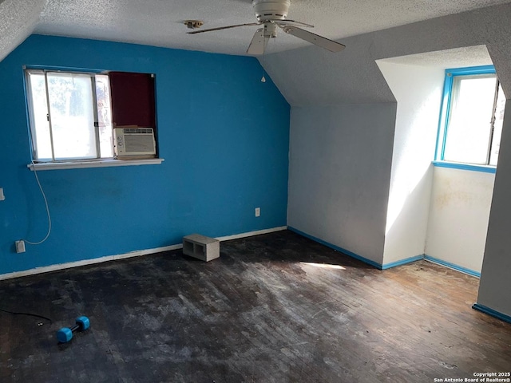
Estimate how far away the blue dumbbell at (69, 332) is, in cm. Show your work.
Endpoints: (57, 340), (89, 319)
Actual size: about 26.2 cm
Apparent size = sqrt((89 - 57)^2 + (340 - 319)^2) = 38 px
Focal length: about 370 px
Distance from the camera = focal length * actual size / apparent size = 370 * 26.2 / 38 = 255.1 cm
